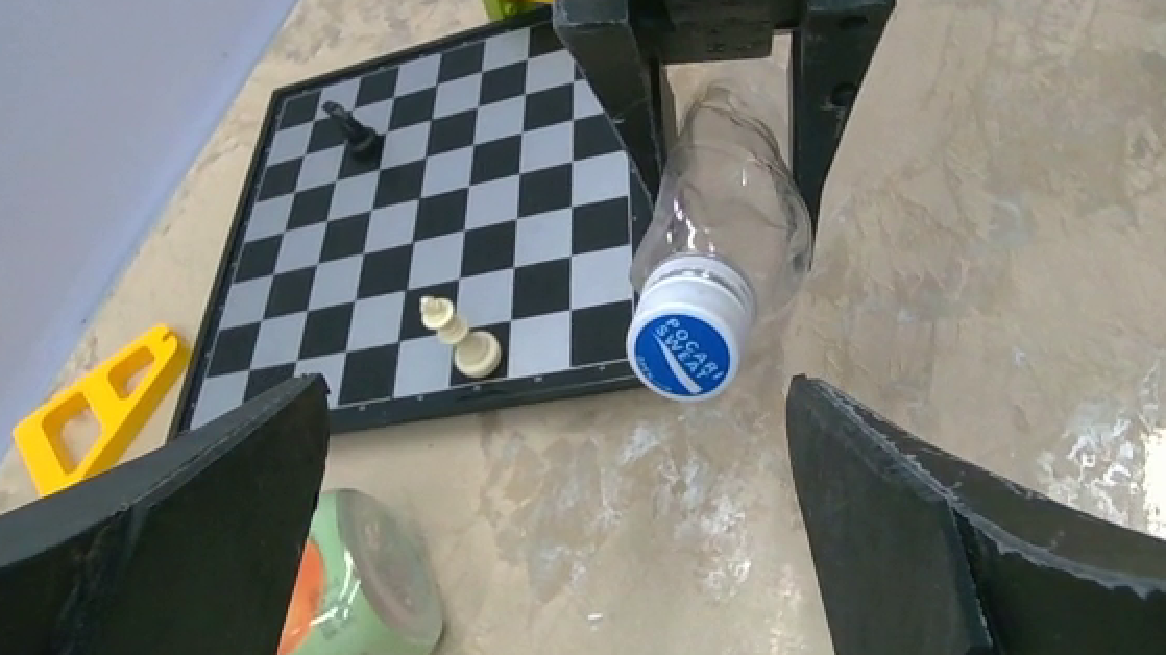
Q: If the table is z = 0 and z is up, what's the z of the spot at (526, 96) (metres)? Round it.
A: About 0.02 m.
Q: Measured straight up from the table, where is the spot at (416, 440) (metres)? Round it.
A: About 0.00 m.
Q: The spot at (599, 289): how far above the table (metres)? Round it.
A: About 0.02 m.
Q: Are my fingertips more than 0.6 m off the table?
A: No.
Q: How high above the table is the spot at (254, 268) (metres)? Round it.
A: About 0.02 m.
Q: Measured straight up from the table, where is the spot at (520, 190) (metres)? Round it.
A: About 0.02 m.
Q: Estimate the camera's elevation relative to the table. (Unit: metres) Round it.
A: About 0.38 m.
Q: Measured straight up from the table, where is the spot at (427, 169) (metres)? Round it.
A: About 0.02 m.
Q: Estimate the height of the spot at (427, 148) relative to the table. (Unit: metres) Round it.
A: About 0.02 m.
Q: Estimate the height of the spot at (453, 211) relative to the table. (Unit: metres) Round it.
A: About 0.02 m.
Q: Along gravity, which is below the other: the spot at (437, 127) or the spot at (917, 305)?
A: The spot at (917, 305).
